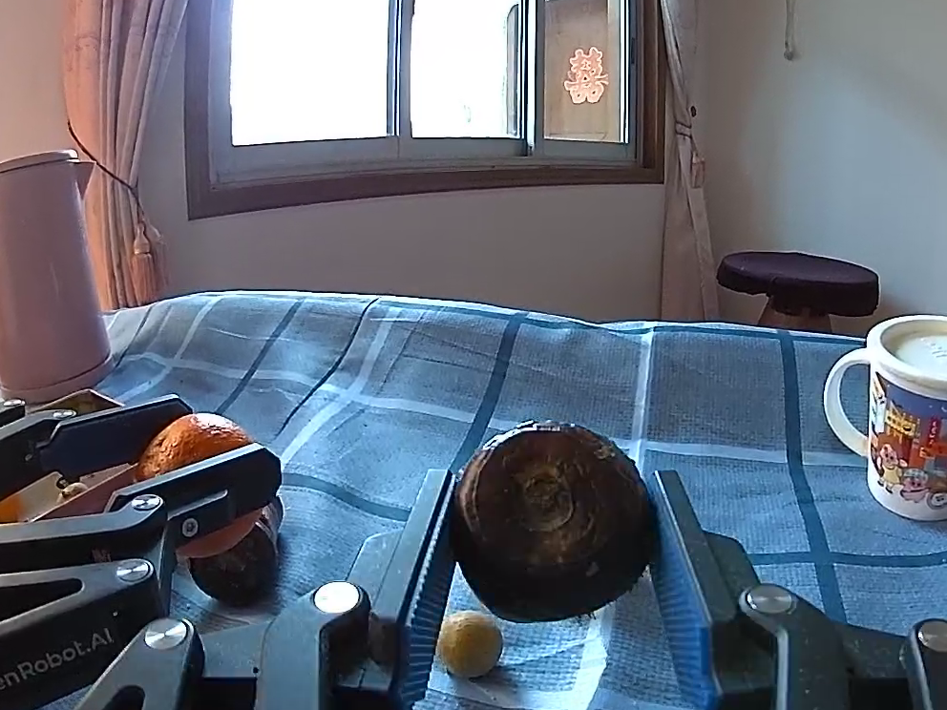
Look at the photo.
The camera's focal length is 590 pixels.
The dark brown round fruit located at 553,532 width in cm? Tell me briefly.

3.8 centimetres wide.

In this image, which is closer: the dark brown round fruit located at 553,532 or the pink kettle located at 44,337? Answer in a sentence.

The closer one is the dark brown round fruit.

